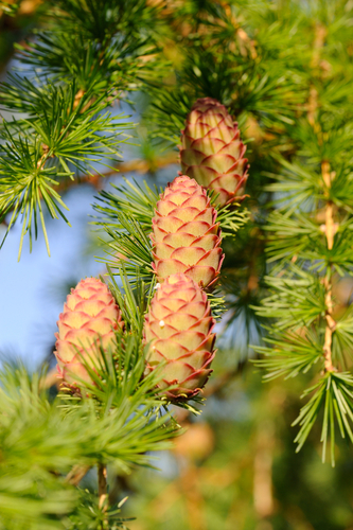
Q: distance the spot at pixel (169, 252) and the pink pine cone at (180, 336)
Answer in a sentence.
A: Measured point to point, the spot at pixel (169, 252) and the pink pine cone at (180, 336) are 2.7cm apart.
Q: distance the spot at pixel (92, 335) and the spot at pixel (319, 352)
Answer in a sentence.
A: Measured point to point, the spot at pixel (92, 335) and the spot at pixel (319, 352) are 7.7cm apart.
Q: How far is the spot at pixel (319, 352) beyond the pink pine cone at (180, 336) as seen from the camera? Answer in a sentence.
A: The range offset of the spot at pixel (319, 352) beyond the pink pine cone at (180, 336) is 4.4cm.
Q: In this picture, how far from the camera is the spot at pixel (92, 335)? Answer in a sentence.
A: From where the picture was taken, the spot at pixel (92, 335) is about 16.5cm away.
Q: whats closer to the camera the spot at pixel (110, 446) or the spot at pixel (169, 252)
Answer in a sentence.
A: Between the spot at pixel (110, 446) and the spot at pixel (169, 252), the one that comes first in depth is the spot at pixel (110, 446).
